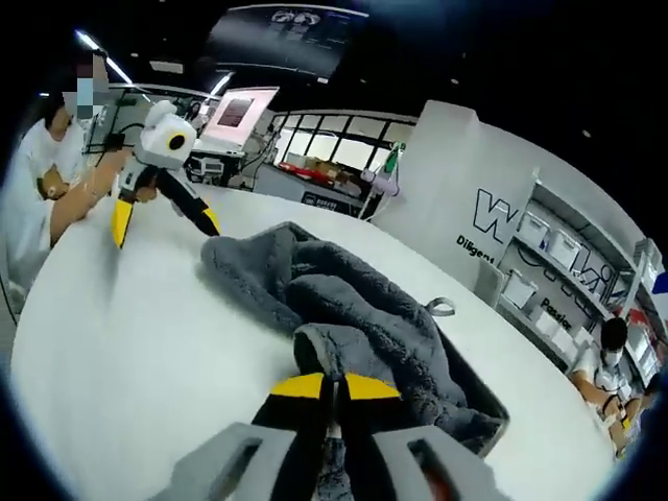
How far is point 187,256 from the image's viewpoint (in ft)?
0.817

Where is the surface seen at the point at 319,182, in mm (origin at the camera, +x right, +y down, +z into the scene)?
(-168, -967, 2284)

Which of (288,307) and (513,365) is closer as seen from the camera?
(288,307)

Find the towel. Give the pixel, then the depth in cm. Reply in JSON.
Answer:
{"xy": [354, 302], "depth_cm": 20.5}

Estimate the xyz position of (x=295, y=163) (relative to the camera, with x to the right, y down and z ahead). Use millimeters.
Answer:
(-514, -1397, 2608)

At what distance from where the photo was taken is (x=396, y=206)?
2.611m

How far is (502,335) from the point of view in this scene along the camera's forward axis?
19.96 inches

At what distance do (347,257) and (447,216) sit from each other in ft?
8.171

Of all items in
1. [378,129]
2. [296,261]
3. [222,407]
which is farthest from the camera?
[378,129]

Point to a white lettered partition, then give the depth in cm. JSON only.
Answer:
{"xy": [490, 209], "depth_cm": 195.8}

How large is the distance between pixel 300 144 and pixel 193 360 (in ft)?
19.536

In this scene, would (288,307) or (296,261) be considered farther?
(296,261)

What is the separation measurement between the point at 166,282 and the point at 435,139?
295.2 cm

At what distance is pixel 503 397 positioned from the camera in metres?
0.238

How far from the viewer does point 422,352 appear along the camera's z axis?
0.536 feet

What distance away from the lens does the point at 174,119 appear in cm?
16.7

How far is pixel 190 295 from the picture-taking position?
19.6cm

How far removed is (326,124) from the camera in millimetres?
4363

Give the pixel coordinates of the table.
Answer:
(125, 346)

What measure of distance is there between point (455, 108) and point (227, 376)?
3.193 meters

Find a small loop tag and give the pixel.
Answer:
(439,306)
